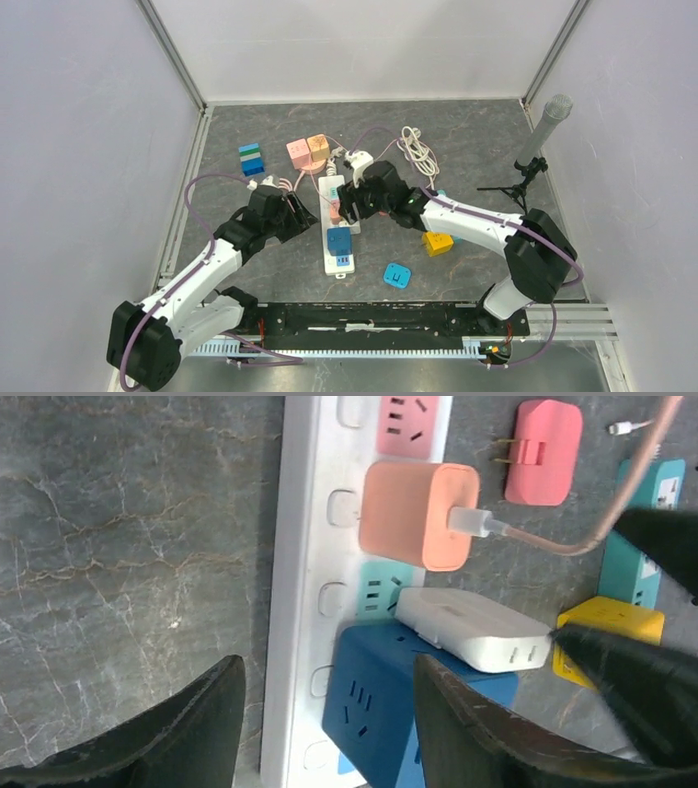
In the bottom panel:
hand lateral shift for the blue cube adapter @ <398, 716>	28 mm to the right
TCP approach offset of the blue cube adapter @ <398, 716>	6 mm
